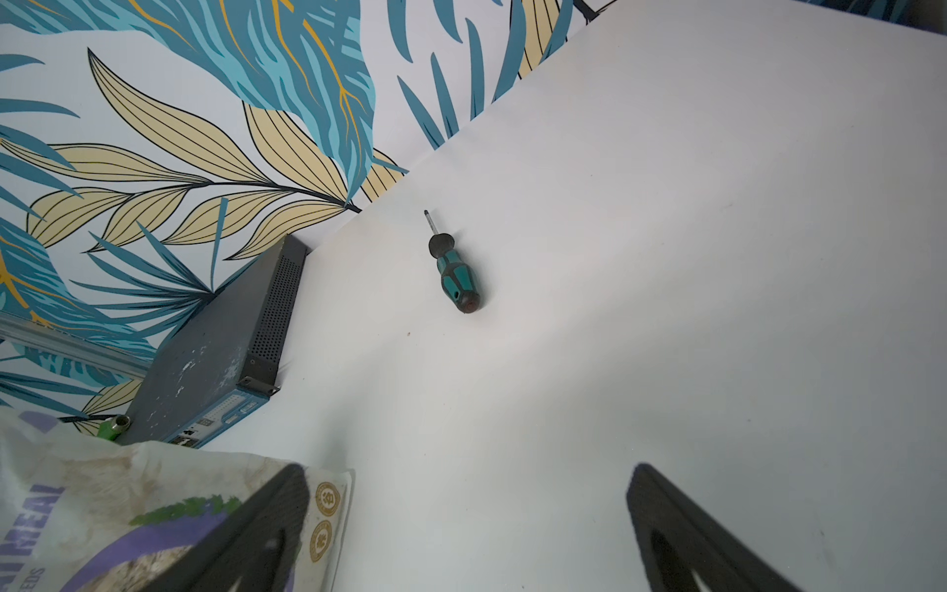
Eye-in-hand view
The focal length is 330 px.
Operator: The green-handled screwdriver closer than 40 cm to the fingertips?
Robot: yes
